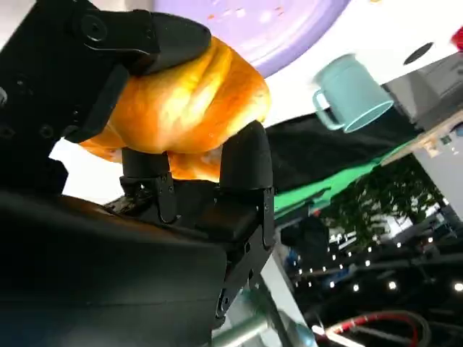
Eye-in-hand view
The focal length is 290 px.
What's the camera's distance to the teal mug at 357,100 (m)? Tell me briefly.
About 0.399 metres from the camera.
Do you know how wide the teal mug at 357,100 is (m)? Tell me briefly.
Maybe 0.094 metres.
